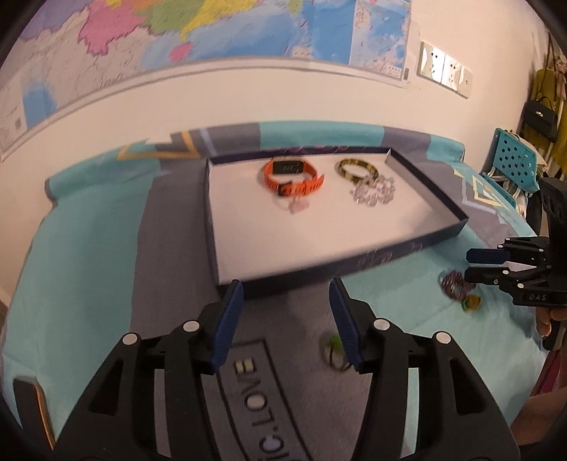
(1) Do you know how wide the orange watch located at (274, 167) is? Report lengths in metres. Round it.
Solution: 0.07 metres.
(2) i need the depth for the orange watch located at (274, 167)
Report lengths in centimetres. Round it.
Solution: 27 centimetres.
